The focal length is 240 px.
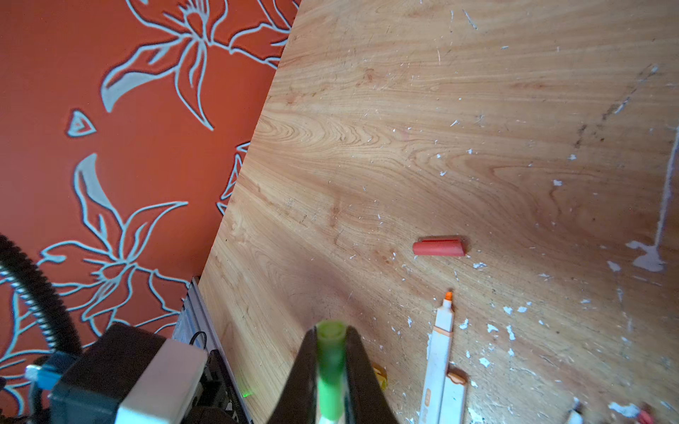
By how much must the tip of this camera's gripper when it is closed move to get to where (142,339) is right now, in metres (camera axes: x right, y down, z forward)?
(-0.087, 0.008, 0.016)

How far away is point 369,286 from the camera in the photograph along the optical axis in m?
0.247

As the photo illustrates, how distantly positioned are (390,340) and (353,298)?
0.054 meters

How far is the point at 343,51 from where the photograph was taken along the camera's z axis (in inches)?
14.68

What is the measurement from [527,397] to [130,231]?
0.628 m

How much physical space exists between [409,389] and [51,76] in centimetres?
61.6

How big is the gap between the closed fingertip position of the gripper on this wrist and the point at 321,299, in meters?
0.202

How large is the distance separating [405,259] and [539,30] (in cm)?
21.1

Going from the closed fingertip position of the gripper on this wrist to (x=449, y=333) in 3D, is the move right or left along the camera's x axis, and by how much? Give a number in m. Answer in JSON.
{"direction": "right", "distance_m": 0.091}

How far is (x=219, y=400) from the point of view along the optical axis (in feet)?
0.603

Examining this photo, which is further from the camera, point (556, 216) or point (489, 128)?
point (489, 128)

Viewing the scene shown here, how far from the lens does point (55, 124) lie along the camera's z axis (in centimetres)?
37.8

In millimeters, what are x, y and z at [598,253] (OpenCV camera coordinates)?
(164, 28, 146)

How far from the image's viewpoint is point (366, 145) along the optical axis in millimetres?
296

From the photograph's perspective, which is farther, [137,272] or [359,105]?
[137,272]

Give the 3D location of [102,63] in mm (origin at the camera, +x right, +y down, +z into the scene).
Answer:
(-380, -219, 392)

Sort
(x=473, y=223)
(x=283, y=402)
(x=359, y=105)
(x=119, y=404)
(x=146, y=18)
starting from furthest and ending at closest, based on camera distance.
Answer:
(x=146, y=18)
(x=359, y=105)
(x=473, y=223)
(x=119, y=404)
(x=283, y=402)

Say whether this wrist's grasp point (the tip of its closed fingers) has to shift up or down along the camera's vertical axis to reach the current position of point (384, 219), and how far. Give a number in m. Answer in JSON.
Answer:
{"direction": "up", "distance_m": 0.036}

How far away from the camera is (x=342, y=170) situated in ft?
1.029

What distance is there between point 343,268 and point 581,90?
0.800ft

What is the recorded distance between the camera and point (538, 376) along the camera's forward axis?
0.151 m

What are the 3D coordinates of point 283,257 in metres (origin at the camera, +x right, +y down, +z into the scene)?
(-0.073, 0.073, 0.358)

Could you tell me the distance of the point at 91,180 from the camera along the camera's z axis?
1.387ft

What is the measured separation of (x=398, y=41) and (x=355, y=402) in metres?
0.346

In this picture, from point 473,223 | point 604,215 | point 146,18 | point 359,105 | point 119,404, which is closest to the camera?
point 119,404

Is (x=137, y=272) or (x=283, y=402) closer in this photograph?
(x=283, y=402)

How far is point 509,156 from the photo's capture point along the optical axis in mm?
189
